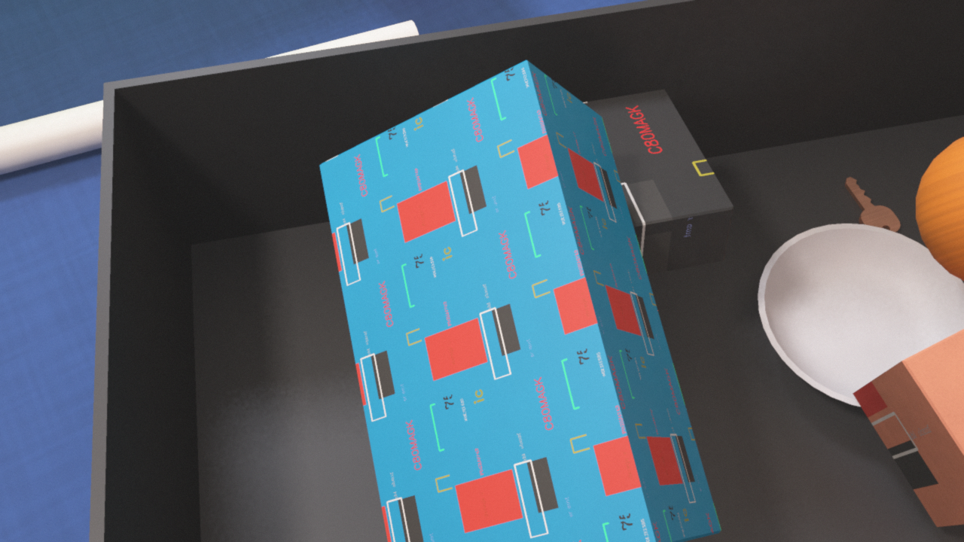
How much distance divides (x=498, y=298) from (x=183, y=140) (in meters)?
0.20

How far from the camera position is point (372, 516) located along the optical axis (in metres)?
0.42

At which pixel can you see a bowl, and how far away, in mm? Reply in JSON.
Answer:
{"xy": [855, 304], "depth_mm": 467}

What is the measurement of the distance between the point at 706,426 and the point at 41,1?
492mm

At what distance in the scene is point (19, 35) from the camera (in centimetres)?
59.4

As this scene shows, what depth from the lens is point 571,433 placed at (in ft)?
0.95

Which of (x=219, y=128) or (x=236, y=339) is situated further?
(x=236, y=339)

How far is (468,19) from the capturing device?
0.59 m

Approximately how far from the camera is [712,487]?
422 millimetres

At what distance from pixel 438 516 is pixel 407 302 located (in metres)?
0.07

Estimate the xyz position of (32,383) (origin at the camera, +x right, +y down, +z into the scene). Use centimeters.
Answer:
(-21.9, 5.5, 46.1)

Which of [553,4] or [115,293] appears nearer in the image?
[115,293]

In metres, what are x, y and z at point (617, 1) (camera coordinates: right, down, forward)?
(0.086, -0.171, 0.600)

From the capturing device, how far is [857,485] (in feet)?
1.38

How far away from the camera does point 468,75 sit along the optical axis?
0.44 m

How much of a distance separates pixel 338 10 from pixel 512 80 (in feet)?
1.02

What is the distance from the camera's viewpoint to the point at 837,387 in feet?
1.44

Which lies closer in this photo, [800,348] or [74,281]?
[800,348]
